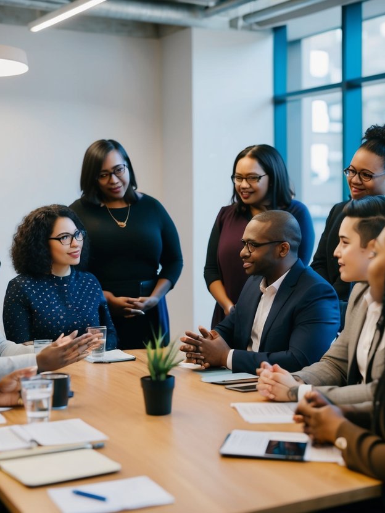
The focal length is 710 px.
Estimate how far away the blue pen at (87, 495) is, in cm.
164.3
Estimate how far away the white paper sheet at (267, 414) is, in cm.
233.4
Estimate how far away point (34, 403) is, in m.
2.186
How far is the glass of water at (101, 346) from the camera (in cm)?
312.0
